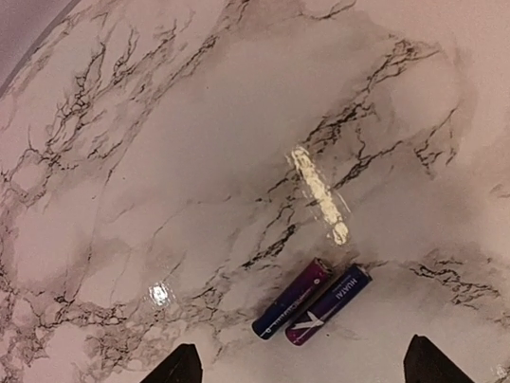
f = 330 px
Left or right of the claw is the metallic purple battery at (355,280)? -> right
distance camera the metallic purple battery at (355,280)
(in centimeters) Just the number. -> 12.4
